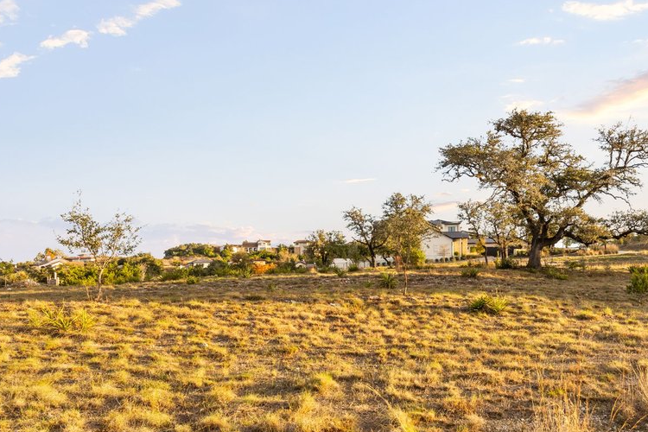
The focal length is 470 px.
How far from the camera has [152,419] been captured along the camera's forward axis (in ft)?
24.4

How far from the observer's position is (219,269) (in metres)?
30.2

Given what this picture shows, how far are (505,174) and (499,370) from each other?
1786 centimetres

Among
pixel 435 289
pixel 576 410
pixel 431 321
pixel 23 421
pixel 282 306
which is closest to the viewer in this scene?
pixel 576 410

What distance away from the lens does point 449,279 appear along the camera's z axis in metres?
23.5

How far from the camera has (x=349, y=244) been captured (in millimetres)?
46016

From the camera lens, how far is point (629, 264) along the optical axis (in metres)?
32.7

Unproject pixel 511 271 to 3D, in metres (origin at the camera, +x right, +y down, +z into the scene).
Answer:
(11.50, 3.44, 26.85)

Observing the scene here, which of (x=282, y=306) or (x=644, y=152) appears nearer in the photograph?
(x=282, y=306)

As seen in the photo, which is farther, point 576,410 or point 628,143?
point 628,143

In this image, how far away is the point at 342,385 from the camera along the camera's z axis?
28.8ft

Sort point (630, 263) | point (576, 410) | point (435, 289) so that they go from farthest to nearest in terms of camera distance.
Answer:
1. point (630, 263)
2. point (435, 289)
3. point (576, 410)

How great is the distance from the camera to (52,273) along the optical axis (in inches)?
1169

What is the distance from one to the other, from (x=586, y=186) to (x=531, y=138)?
4.41 meters

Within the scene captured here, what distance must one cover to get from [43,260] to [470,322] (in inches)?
906

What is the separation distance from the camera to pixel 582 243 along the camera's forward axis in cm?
2581

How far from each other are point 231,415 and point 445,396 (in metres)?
3.52

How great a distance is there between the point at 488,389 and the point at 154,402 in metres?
5.74

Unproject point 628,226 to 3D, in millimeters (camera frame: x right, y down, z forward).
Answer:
(18371, 656, 25574)

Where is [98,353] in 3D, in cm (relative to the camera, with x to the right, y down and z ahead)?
(-514, 330, 1187)

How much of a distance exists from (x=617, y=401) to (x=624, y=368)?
7.34ft

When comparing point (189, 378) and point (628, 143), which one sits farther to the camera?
point (628, 143)

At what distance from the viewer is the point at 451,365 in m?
9.58
